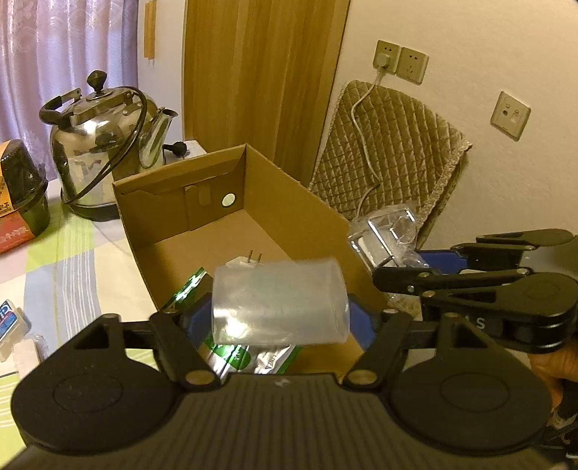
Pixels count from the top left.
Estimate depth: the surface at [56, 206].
It's about 41.7 cm away.

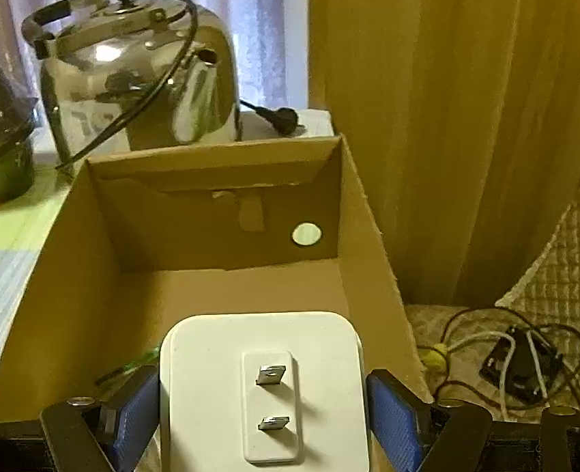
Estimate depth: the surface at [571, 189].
It's about 82.8 cm away.

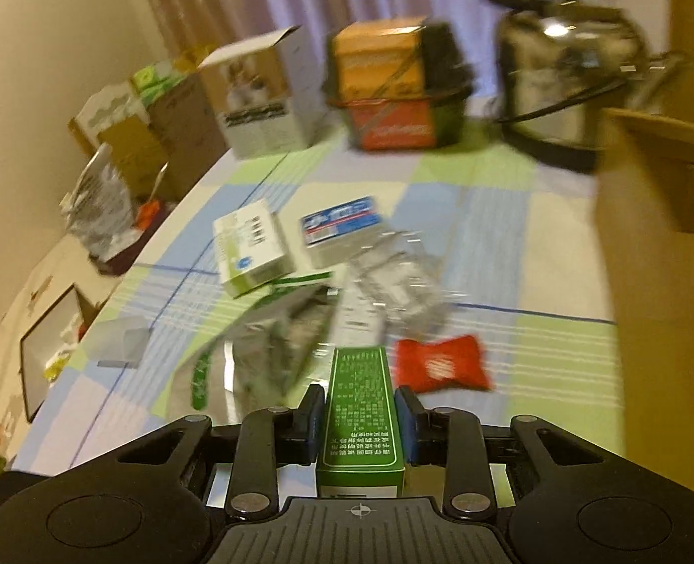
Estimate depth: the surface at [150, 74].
It's about 113.5 cm away.

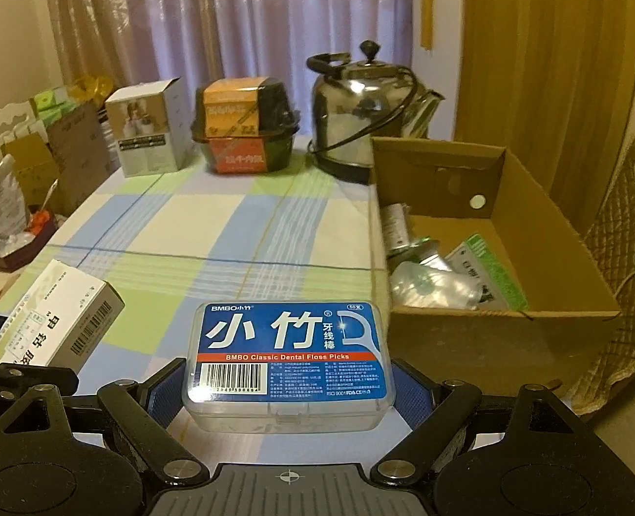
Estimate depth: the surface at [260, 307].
It's about 13.6 cm away.

